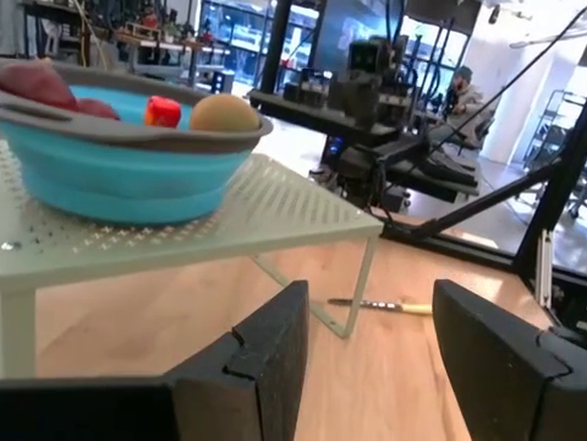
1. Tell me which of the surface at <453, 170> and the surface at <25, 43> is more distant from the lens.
surface at <25, 43>
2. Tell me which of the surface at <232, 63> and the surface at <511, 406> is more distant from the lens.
surface at <232, 63>
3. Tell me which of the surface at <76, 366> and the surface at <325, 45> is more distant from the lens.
surface at <325, 45>
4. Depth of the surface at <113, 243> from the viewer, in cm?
26.3
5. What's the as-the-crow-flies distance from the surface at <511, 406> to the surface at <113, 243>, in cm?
25.1
